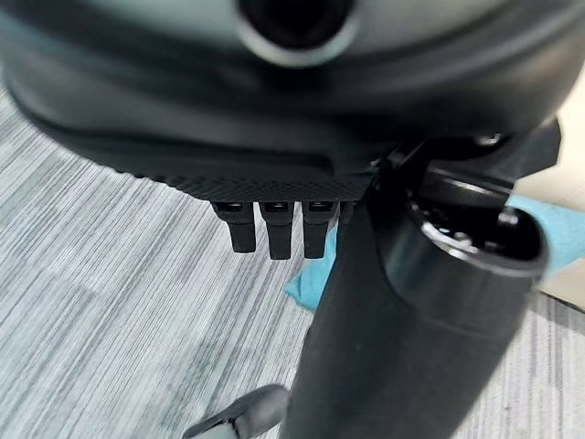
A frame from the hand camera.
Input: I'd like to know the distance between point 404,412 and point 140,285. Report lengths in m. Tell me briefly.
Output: The straight-line distance between point 404,412 and point 140,285 is 0.631 m.
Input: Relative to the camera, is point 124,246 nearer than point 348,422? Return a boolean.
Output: false
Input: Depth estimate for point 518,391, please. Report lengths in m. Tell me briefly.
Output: The estimated depth of point 518,391 from the camera is 0.687 m.
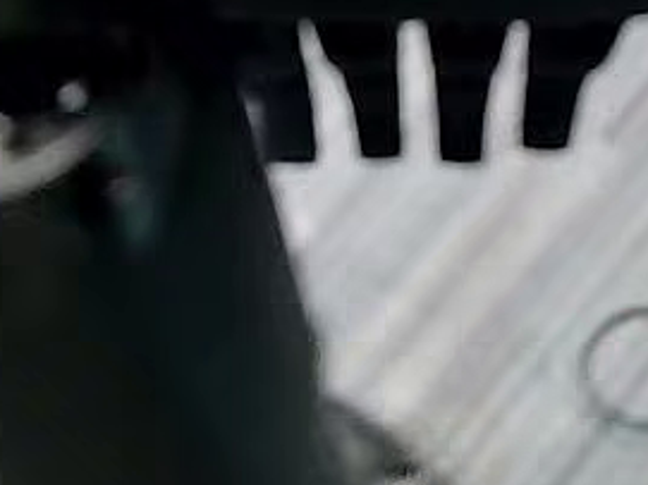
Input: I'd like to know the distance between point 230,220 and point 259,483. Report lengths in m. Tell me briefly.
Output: The straight-line distance between point 230,220 and point 259,483 is 0.030 m.
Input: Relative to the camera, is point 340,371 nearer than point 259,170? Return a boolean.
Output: false
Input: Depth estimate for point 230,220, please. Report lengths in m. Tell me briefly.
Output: The estimated depth of point 230,220 from the camera is 0.068 m.
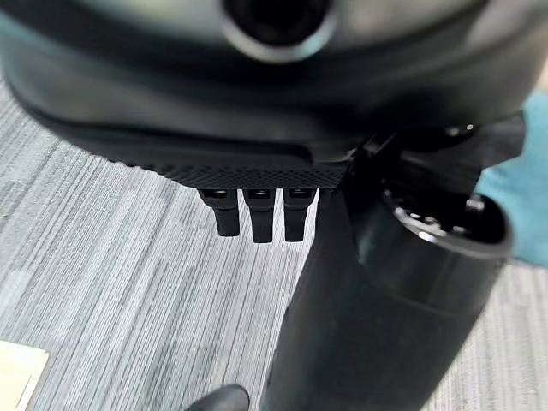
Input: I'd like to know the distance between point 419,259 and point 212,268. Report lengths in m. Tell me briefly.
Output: The straight-line distance between point 419,259 and point 212,268 is 0.577 m.
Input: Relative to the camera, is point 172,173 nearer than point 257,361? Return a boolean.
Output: true
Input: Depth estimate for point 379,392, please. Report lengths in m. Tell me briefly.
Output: The estimated depth of point 379,392 from the camera is 0.071 m.
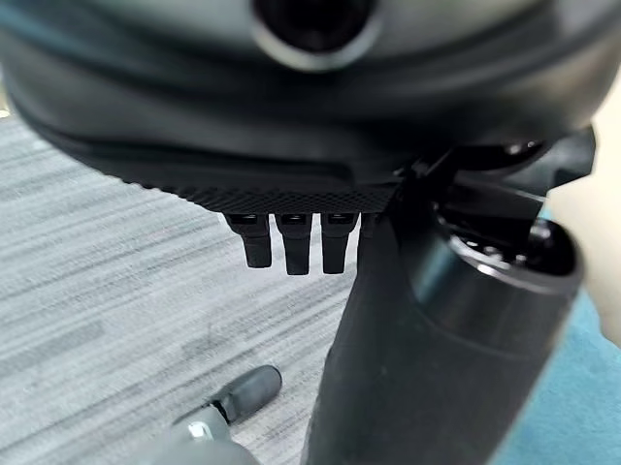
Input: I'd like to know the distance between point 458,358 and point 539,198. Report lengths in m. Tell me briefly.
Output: The straight-line distance between point 458,358 and point 539,198 is 0.039 m.
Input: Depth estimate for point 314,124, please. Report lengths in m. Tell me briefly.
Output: The estimated depth of point 314,124 from the camera is 0.054 m.
